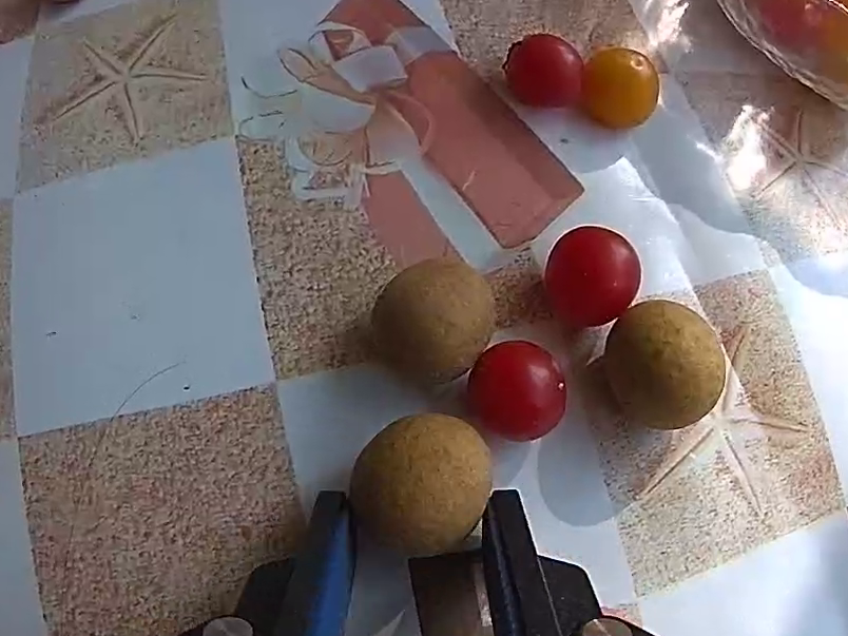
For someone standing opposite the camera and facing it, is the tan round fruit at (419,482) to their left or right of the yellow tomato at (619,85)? right
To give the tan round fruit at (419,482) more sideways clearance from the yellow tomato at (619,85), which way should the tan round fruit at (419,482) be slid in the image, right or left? left
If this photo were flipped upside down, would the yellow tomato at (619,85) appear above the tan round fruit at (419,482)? no
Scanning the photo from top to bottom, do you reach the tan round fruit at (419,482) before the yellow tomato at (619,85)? no
